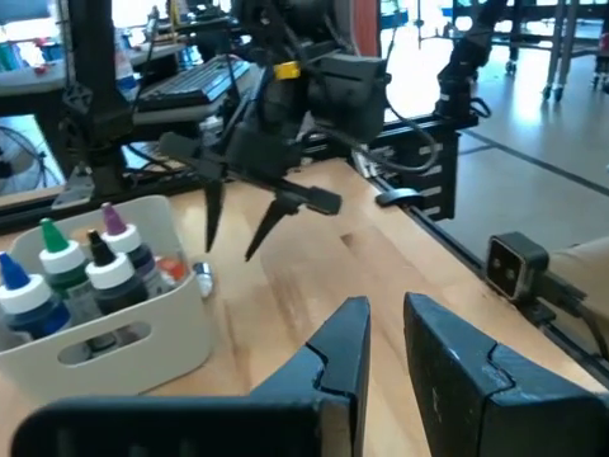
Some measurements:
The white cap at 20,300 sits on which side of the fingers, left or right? left
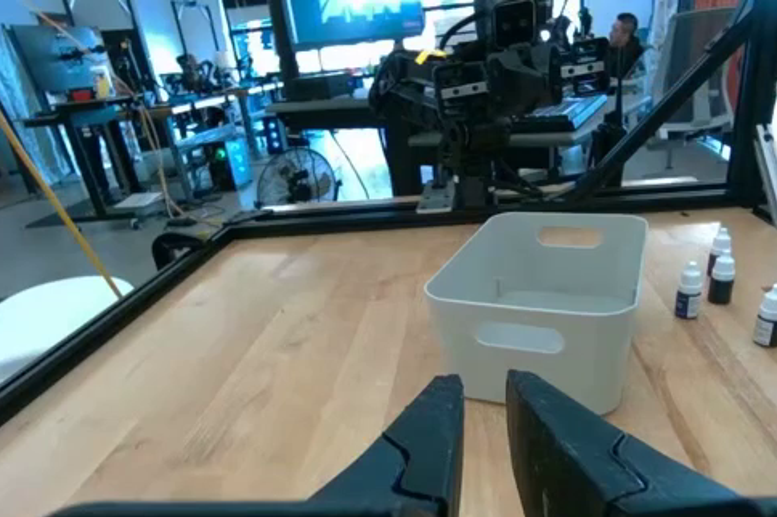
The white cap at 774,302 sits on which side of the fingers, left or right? right
